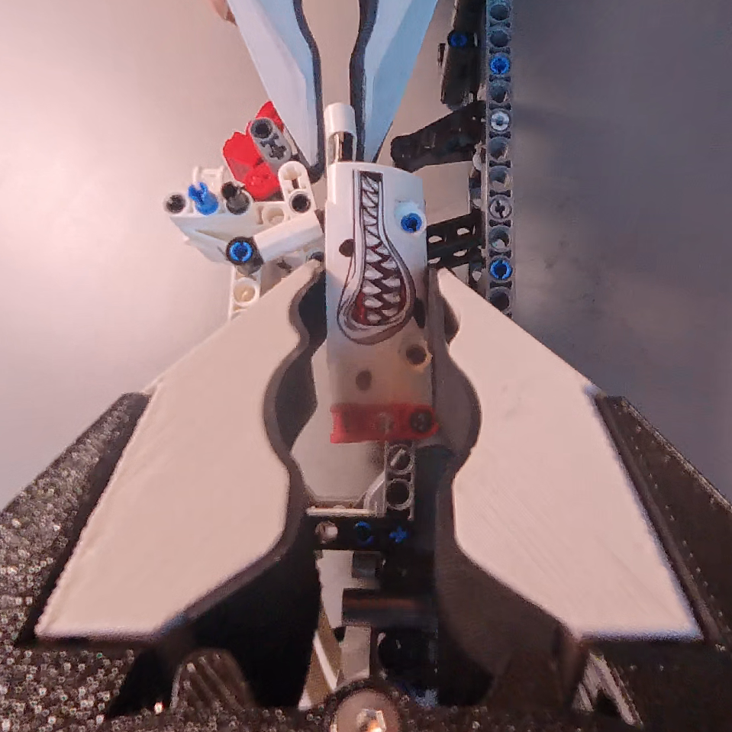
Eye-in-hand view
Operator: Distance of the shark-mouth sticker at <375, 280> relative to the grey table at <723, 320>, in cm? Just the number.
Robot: 12.6
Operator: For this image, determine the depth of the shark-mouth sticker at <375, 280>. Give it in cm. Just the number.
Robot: 13.8
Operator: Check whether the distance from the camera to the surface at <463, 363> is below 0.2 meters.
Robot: Yes.
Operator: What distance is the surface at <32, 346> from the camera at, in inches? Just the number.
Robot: 9.7
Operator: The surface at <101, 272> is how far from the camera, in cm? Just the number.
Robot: 24.9
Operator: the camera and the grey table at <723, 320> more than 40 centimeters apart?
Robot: No.
